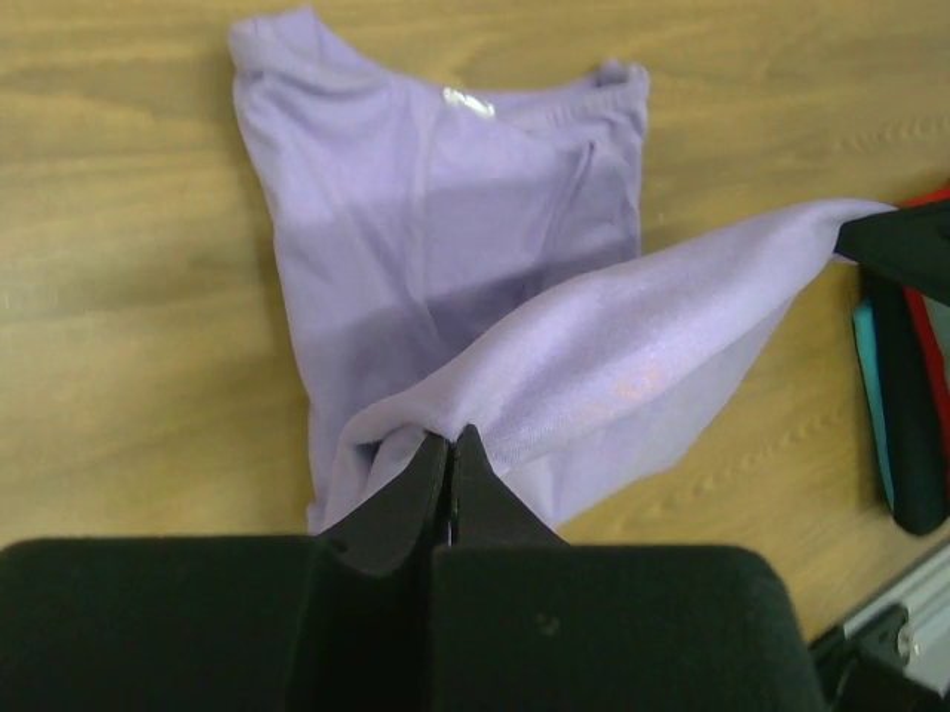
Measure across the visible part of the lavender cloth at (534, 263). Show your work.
True size ≈ 23.2 cm
Edge pixels: (279, 270), (828, 256)
Size in the image = √((828 - 279)² + (270 - 256)²) = 549 px
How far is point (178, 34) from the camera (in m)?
0.231
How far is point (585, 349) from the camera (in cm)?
18.3
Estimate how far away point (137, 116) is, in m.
0.227
